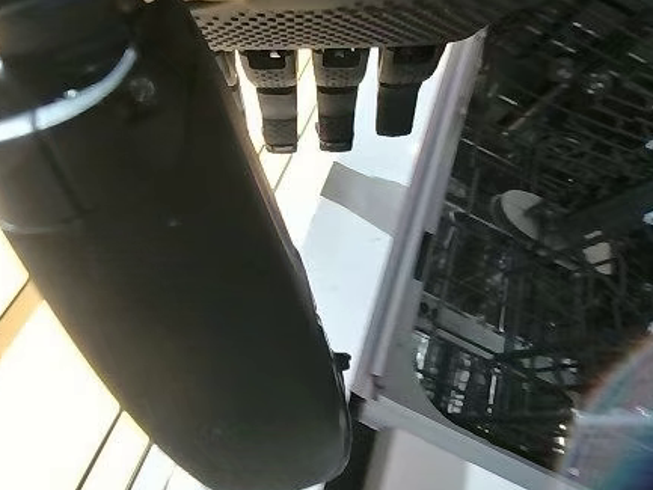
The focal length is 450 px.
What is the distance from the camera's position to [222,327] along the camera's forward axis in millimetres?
67

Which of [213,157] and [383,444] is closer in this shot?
[213,157]

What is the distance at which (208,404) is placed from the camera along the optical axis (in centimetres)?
7.6

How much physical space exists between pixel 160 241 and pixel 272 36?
0.129 feet

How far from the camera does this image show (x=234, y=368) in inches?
2.87

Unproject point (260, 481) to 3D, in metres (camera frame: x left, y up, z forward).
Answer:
(0.014, -0.047, 0.094)

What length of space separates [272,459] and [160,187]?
61 mm

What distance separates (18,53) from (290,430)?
2.87 inches

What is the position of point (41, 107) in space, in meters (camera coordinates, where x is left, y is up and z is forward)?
(0.030, 0.015, 0.046)

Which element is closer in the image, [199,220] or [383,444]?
[199,220]

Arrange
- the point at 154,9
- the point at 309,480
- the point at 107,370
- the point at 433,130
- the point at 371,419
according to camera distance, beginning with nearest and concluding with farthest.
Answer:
the point at 154,9
the point at 107,370
the point at 309,480
the point at 371,419
the point at 433,130

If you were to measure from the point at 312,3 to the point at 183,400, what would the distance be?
6.3 centimetres

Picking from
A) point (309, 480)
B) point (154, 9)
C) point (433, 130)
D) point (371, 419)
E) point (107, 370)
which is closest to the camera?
point (154, 9)

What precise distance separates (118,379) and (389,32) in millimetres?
69

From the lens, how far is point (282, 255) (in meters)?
0.071

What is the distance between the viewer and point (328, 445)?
3.69 inches

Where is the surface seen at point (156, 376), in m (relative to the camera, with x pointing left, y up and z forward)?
(0.027, -0.020, 0.070)

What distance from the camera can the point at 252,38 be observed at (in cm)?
7.3

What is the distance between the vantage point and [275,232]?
0.227 ft

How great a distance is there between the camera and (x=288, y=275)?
2.87 inches

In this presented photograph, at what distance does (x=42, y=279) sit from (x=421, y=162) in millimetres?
278

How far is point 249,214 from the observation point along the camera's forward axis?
63mm

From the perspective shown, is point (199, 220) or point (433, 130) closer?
point (199, 220)
